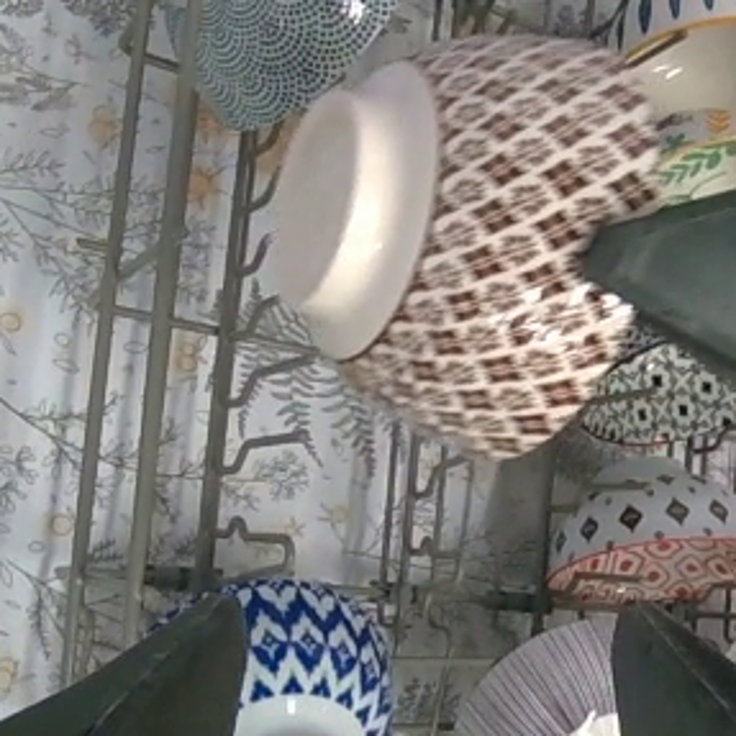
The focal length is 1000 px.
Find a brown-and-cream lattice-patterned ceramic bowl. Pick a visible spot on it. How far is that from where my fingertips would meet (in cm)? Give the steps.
Where the fingertips would meet: at (424, 616), depth ~ 14.9 cm
Brown-and-cream lattice-patterned ceramic bowl: at (447, 188), depth ~ 21.7 cm
Ahead = object depth - fingertip depth = 21.7 - 14.9 = 6.8 cm
Right of the fingertips ~ 0.3 cm
Down from the fingertips ~ -8.5 cm
Total distance = sqrt(ahead**2 + right**2 + down**2) = sqrt(6.8**2 + 0.3**2 + (-8.5)**2) = 10.9 cm
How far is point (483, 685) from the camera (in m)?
0.453
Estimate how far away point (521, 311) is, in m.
0.221
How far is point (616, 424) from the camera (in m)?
0.527
